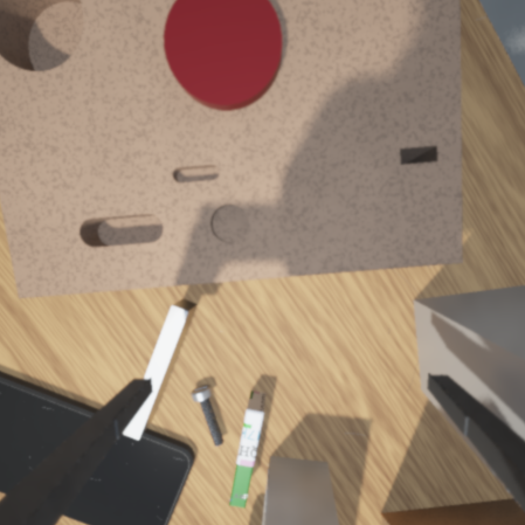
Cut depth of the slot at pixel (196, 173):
6 millimetres
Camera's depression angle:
84°
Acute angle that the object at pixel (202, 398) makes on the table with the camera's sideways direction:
73°
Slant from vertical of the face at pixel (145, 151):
90°
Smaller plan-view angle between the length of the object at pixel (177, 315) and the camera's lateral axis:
68°
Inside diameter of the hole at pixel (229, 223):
16 millimetres
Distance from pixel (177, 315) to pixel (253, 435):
73 millimetres
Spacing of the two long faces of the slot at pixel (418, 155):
6 millimetres
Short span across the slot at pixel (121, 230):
12 millimetres
